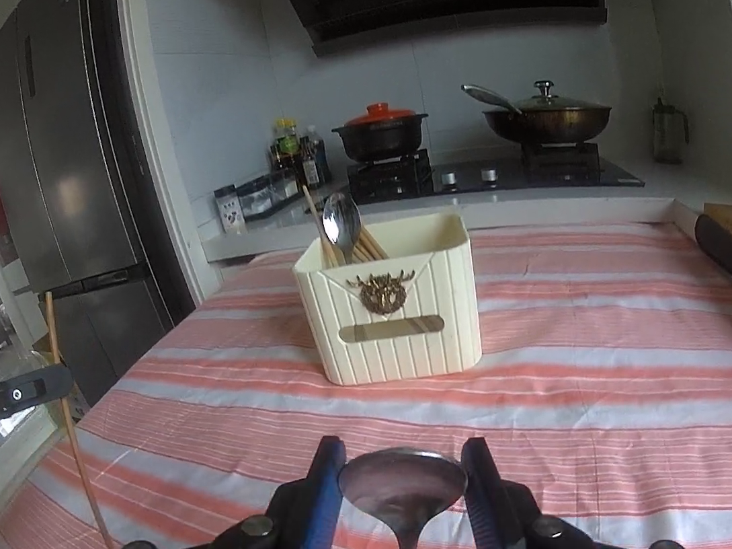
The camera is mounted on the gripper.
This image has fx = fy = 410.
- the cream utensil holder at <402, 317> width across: 15.4 cm
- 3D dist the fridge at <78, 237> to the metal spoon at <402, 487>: 129.5 cm
